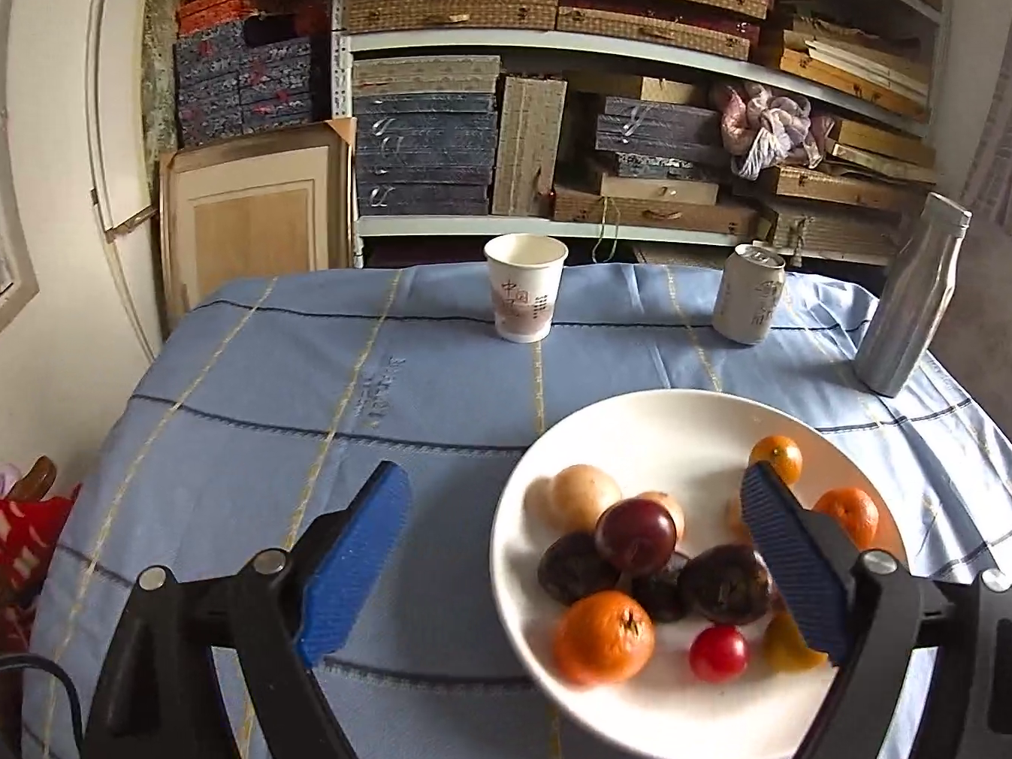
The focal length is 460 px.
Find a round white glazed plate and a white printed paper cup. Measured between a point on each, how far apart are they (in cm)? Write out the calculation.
Round white glazed plate: at (739, 421), depth ≈ 32.5 cm
White printed paper cup: at (525, 288), depth ≈ 39.2 cm
Difference in the image plane ≈ 19.5 cm
Depth difference = 39.2 − 32.5 = 6.7 cm
Distance = √(difference in the image plane² + depth difference²) = √(19.5² + 6.7²) = 20.6 cm
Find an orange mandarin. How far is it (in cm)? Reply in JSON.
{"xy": [604, 637], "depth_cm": 16.9}
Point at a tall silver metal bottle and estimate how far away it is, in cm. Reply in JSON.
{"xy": [912, 295], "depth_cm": 36.2}
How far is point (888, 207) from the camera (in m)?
1.23
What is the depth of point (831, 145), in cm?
112.1
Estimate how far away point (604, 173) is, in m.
1.21
